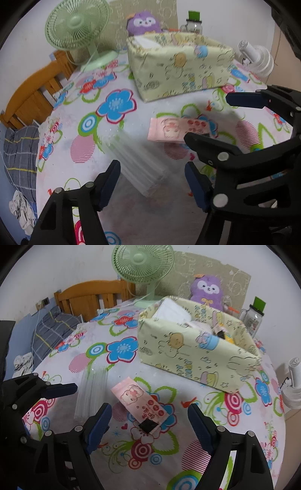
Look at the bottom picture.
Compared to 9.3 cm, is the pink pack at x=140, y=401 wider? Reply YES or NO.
NO
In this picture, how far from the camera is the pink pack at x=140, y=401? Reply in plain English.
Close to 16.7 cm.
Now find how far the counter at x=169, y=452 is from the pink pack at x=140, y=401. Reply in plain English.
Close to 8.5 cm.
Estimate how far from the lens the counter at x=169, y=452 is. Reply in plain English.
Maybe 12.9 cm.
